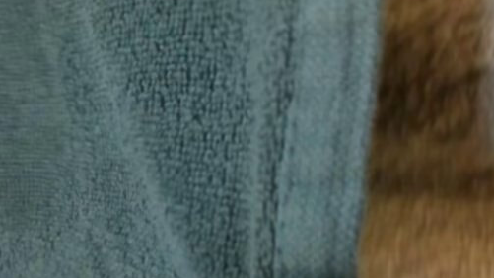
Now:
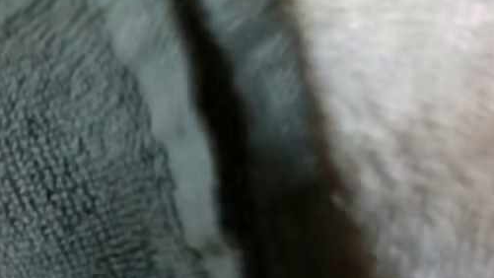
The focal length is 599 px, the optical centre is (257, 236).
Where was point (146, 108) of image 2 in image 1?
out of view
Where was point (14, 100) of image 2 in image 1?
out of view
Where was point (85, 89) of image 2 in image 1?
out of view
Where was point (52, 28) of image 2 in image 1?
out of view
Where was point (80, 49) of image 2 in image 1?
out of view
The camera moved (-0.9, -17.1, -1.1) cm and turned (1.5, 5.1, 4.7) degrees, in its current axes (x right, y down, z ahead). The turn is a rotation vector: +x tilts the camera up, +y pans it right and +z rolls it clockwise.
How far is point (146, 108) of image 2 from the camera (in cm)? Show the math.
Same point in image 1: out of view, so can't triangulate
Depth ≈ 11.6 cm
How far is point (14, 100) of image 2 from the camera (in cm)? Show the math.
Same point in image 1: out of view, so can't triangulate
Depth ≈ 12.5 cm
